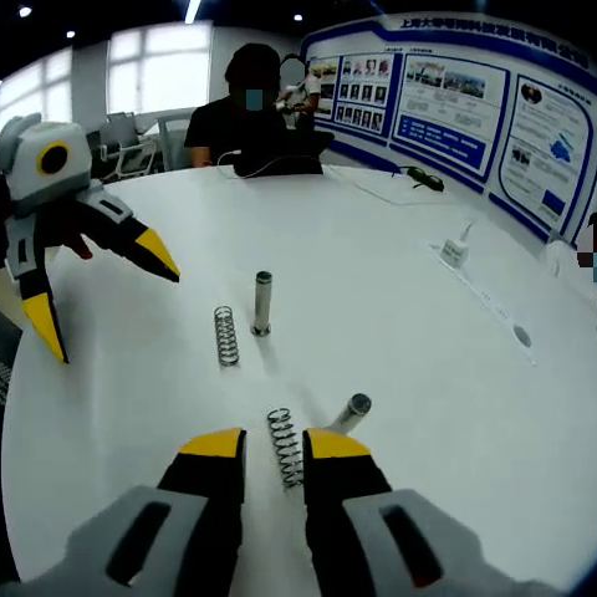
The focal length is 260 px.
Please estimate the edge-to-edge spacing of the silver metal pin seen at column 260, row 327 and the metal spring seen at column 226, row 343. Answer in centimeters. 1.5
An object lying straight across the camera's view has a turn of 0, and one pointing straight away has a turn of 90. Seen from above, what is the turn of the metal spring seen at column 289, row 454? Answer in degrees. 74
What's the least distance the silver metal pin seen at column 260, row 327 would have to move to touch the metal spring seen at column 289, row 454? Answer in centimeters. 6.6
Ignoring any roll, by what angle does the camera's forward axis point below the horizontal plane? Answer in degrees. 41
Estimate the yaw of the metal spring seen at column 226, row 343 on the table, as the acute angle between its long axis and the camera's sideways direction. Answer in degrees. 73
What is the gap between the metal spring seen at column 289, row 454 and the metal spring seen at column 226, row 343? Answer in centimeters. 4.7
